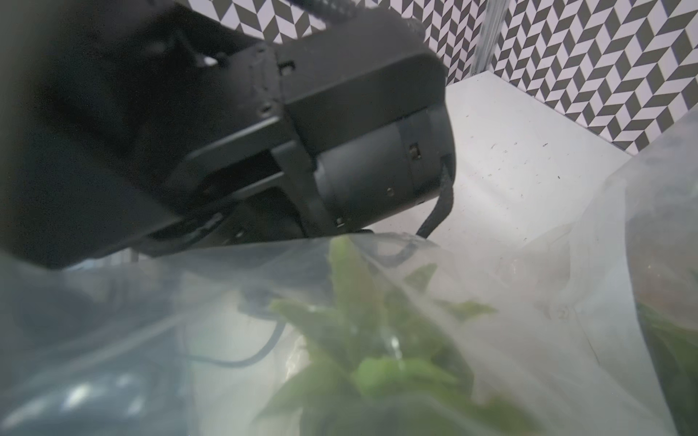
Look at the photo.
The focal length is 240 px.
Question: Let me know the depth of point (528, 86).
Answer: 53 cm

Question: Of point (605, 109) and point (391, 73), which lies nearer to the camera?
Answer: point (391, 73)

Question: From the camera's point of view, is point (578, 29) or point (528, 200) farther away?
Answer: point (578, 29)

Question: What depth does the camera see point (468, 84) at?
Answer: 57 cm

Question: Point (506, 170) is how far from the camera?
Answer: 40 cm

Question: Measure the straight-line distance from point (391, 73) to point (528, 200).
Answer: 38 cm

